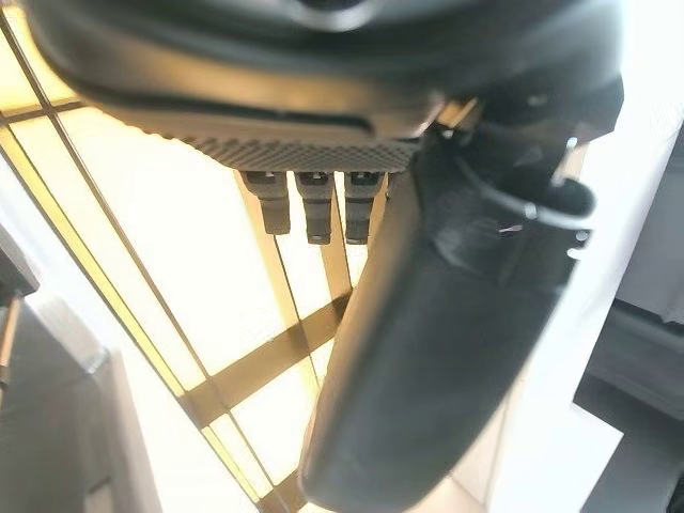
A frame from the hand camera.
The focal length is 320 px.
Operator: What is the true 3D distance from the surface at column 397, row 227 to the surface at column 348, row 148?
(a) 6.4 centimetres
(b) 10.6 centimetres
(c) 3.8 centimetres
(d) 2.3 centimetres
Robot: d
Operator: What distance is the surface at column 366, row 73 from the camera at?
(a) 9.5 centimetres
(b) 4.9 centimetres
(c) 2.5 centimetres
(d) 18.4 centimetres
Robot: b
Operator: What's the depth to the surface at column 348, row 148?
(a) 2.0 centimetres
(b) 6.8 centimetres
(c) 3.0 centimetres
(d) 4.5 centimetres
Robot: b
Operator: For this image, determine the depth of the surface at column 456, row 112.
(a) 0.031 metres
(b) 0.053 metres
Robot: b
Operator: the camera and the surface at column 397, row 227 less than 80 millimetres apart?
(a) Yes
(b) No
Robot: a
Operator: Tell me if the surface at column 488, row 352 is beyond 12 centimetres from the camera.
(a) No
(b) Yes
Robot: a
